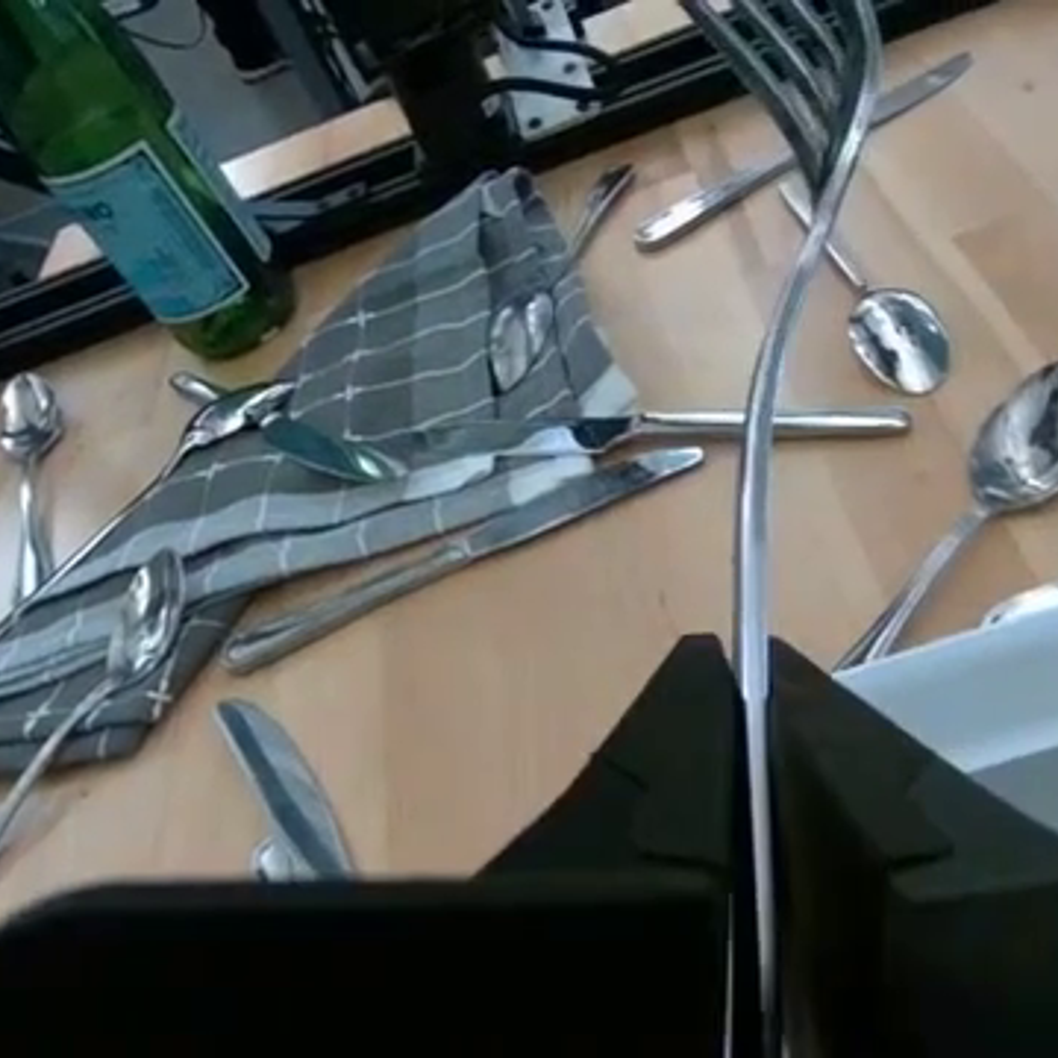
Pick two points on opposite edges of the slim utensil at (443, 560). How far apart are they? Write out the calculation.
True span: about 21.1 cm
Edge pixels: (224, 661), (686, 450)
Span in the image = sqrt((686 - 224)^2 + (661 - 450)^2) = 508 px
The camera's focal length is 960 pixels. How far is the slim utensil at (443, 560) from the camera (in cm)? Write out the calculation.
Distance = focal length * true span / span in the image = 960 * 21.1 / 508 = 39.9 cm
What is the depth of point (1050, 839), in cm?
6.3
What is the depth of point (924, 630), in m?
0.32
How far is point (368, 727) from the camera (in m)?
0.36
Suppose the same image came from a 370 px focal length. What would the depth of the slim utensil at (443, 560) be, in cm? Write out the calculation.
Distance = focal length * true span / span in the image = 370 * 21.1 / 508 = 15.4 cm
